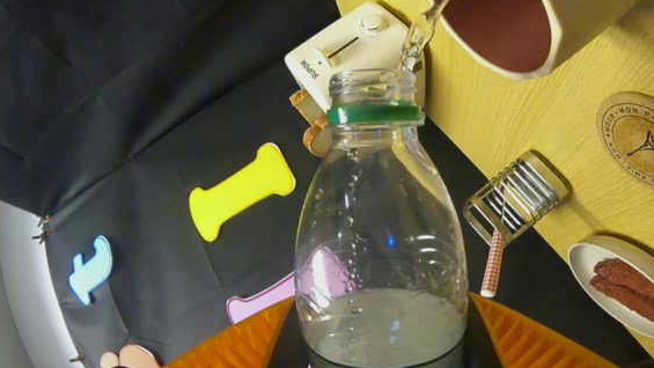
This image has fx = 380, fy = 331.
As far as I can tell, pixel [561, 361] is 0.08 m from the camera.
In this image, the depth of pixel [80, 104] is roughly 0.96 m.
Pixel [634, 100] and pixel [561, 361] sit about 0.22 m from each other.
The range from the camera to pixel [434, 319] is 0.10 m.
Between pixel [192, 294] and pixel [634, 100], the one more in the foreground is pixel [634, 100].
